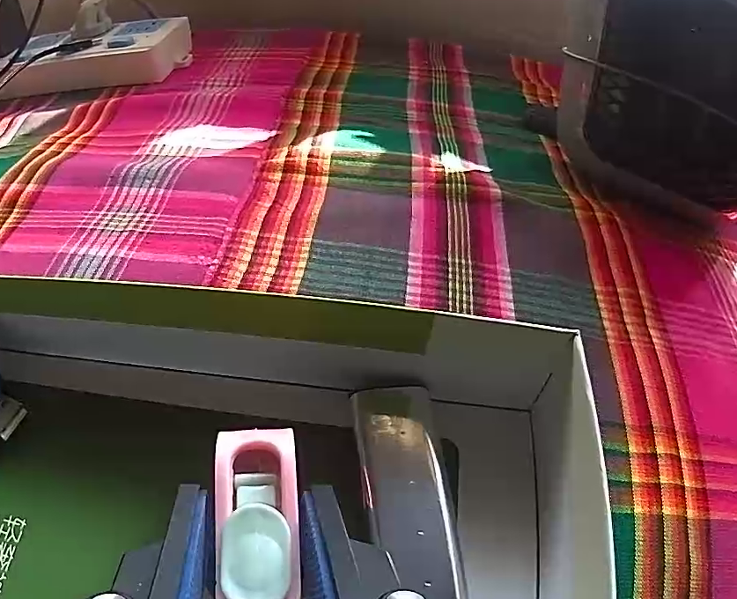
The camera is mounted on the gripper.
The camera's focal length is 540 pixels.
dist the pink clip near [255, 529] to the silver bar near [408, 481]? A rough figure will do. Spell it out. four centimetres
How much extra distance from the camera does the spot at pixel [173, 147] have compared with the spot at pixel [423, 325]? A rough figure will do. Spell it out. twelve centimetres
For this image, is the camera closer to the pink clip near [255, 529] or not, when compared with the spot at pixel [475, 182]? yes
